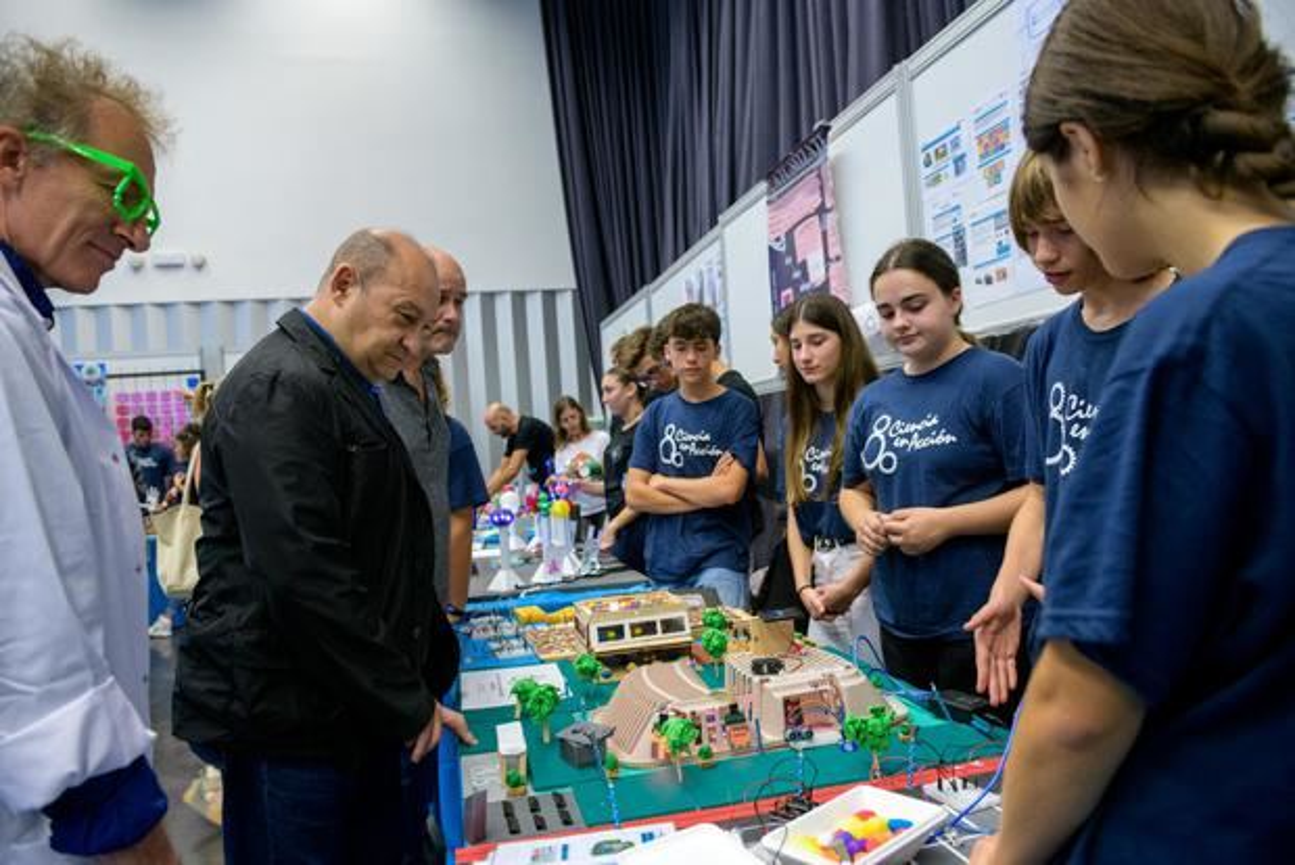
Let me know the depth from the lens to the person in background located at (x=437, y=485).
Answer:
2.3 m or so.
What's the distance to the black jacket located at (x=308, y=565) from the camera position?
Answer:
About 1.5 m.
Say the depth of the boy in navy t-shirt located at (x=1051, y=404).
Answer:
Depth: 1.6 m.
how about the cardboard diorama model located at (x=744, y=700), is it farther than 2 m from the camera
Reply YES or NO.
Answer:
NO
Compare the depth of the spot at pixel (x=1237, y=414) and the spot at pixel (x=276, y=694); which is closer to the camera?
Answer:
Pretty sure it's the spot at pixel (x=1237, y=414).
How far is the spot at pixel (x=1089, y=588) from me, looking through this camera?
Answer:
Depth: 0.9 m.
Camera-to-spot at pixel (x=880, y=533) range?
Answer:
About 1.9 m from the camera.
